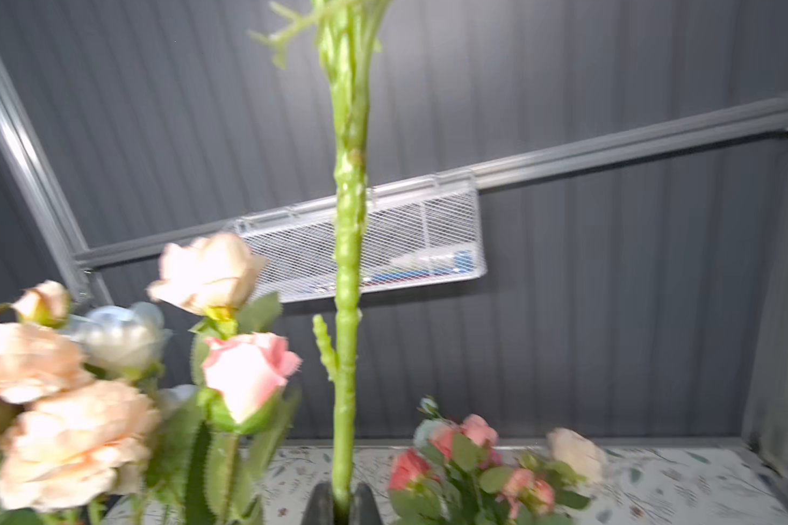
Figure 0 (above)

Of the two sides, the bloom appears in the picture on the left.
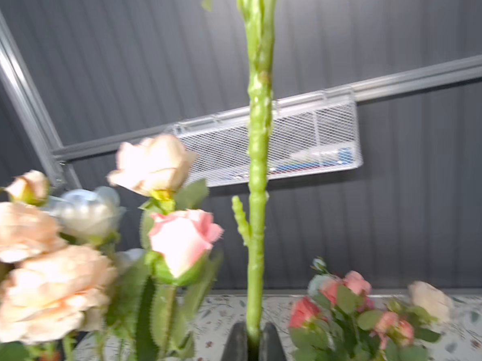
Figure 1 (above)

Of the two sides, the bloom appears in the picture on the left.
